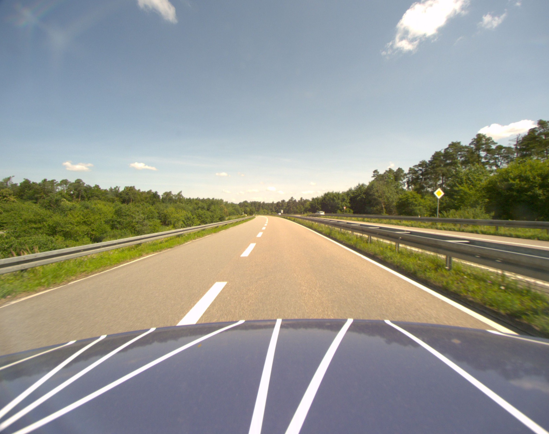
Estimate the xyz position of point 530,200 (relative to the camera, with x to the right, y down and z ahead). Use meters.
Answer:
(27.83, -1.77, 22.04)

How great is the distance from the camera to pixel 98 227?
4259 cm

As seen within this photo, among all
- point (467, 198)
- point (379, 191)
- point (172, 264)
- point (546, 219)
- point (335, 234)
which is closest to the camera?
point (172, 264)

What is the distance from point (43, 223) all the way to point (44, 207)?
7.86 metres

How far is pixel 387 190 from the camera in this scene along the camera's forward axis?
5701cm

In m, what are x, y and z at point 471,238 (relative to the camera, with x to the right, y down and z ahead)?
(9.58, 1.06, 9.95)

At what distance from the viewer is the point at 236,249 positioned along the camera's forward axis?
9.86m

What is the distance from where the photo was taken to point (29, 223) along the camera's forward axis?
37.9m

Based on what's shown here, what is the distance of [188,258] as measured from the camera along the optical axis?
28.0 ft

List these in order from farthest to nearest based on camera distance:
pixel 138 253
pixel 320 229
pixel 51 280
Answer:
pixel 320 229
pixel 138 253
pixel 51 280

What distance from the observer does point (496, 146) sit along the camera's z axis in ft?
187

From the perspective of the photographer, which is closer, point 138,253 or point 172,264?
point 172,264

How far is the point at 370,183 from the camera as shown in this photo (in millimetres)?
70725

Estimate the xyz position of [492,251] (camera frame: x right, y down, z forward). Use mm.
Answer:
(7667, 1210, 7170)

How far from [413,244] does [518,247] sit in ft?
20.5

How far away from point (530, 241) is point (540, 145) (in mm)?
47978

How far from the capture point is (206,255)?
8783mm

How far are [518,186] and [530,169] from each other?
315 cm

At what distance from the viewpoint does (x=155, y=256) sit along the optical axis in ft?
29.5

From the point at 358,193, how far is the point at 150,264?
68.3m

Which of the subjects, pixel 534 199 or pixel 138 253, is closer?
pixel 138 253

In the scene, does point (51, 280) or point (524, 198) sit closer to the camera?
point (51, 280)

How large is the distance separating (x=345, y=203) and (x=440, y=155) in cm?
3192
